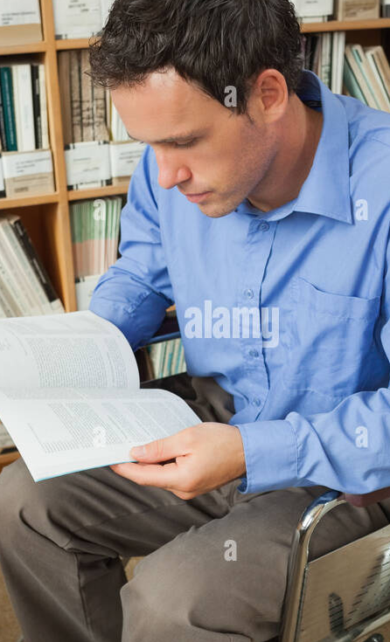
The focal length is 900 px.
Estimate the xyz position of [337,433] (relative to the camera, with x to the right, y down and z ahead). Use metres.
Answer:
(0.18, 0.14, 1.10)

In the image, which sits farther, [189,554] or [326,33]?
[326,33]

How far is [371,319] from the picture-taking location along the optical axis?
122cm

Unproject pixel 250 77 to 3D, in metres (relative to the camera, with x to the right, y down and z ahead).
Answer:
(0.07, -0.30, 1.12)

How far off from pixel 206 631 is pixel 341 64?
162 centimetres

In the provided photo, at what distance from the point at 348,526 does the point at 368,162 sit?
496 mm

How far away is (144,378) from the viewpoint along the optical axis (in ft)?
5.76

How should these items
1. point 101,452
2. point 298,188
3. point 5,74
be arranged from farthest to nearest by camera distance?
point 5,74, point 298,188, point 101,452

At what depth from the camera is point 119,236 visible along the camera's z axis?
87.7 inches

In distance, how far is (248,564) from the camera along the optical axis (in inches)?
44.2

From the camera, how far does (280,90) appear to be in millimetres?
1166

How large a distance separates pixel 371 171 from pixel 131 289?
0.50 m

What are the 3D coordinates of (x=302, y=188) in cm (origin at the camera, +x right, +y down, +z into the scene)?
(15, -18, 121)

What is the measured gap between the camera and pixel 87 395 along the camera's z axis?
1.21 metres

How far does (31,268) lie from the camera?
217cm

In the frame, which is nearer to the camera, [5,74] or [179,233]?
[179,233]

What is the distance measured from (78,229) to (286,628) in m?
1.31

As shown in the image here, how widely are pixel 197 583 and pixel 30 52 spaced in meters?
1.37

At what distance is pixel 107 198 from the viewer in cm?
220

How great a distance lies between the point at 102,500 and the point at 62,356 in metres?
0.23

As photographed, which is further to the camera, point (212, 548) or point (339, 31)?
point (339, 31)

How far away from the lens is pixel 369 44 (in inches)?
97.5

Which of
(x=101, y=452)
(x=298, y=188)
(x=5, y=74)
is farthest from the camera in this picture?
(x=5, y=74)
